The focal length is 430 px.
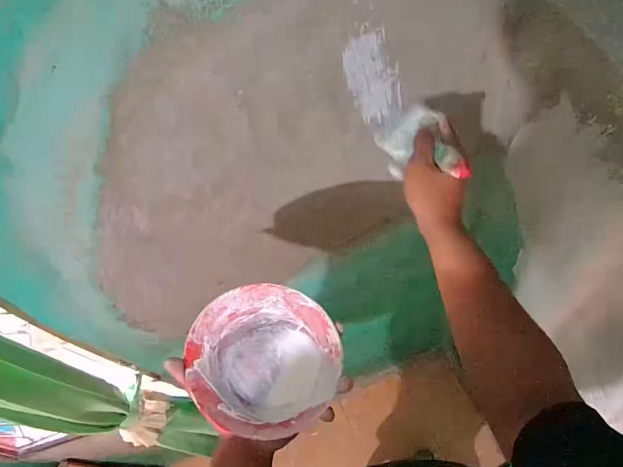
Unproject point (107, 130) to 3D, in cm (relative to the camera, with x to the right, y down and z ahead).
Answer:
(-19.4, -9.6, 36.6)

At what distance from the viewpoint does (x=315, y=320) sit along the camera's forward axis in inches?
15.63

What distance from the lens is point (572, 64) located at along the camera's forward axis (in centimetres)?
40.1

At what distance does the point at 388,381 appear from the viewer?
171.3cm

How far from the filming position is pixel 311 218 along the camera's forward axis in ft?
2.12

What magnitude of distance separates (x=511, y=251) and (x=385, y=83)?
0.47 m

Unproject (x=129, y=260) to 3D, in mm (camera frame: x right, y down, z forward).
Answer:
(-238, 37, 525)

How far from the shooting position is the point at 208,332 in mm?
409

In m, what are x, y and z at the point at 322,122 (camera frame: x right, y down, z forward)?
(0.013, -0.130, 0.490)

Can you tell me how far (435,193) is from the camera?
1.352ft

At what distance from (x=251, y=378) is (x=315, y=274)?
1.296 feet

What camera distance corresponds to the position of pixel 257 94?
41.5 centimetres

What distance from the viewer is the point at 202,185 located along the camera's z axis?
19.04 inches

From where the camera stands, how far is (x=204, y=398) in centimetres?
37.8
